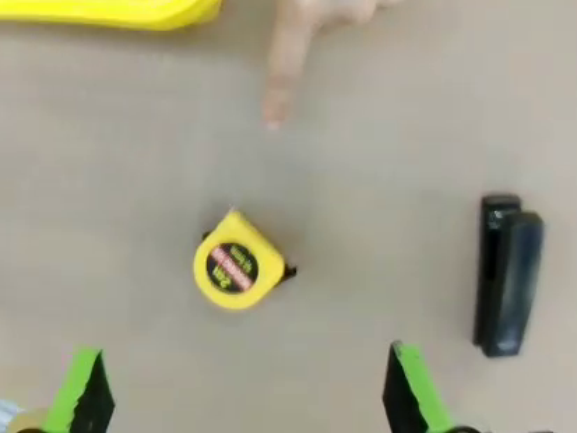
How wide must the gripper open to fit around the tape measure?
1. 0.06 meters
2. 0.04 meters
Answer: 1
